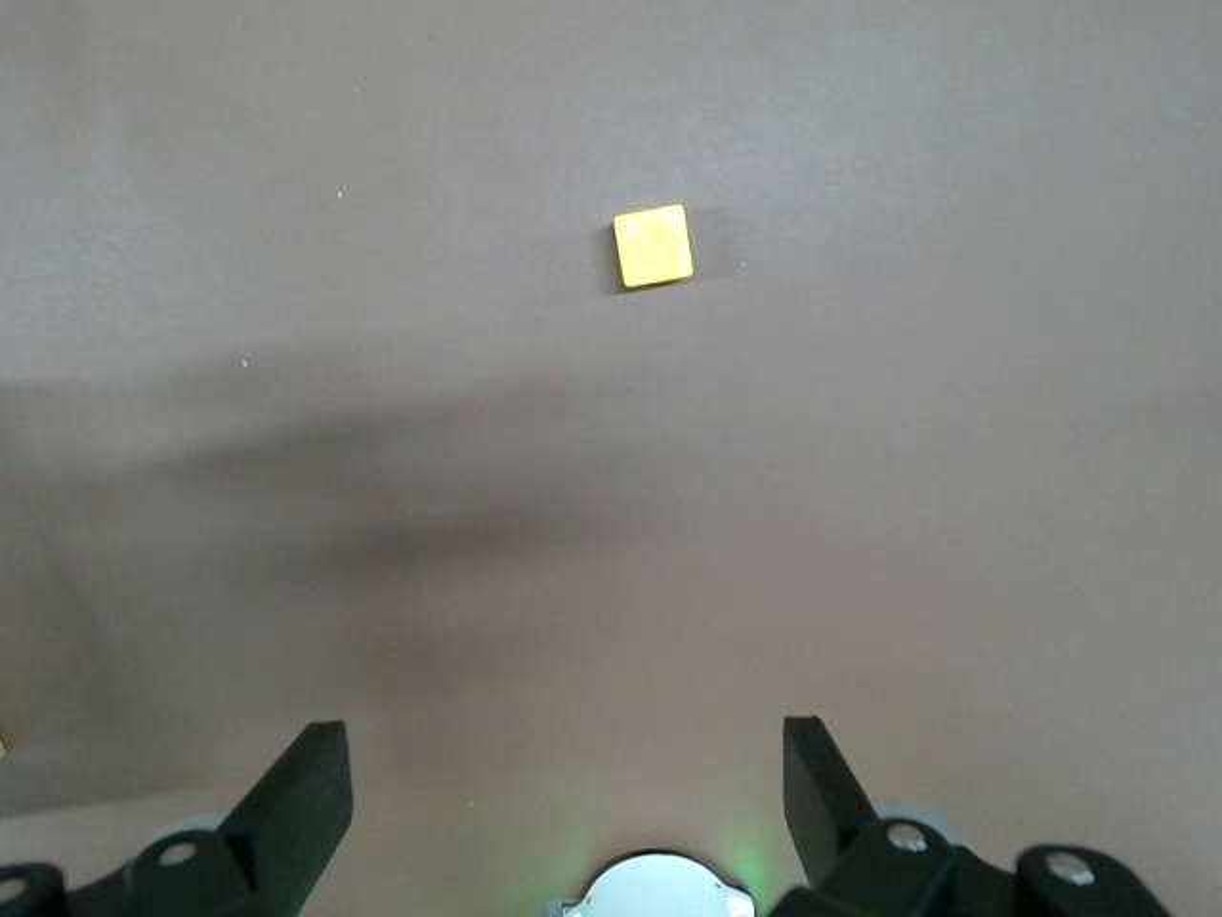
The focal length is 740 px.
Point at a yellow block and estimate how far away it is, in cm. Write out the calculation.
Location: (652, 237)
Endpoints: (648, 210), (659, 282)
Size in the image = sqrt((659 - 648)^2 + (282 - 210)^2) = 73 px
Real size: about 5.0 cm
Depth = focal length * real size / size in the image = 740 * 5.0 / 73 = 50.7 cm
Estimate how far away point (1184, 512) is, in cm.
61.5
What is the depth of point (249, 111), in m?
0.539
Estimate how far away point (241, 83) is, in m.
0.534
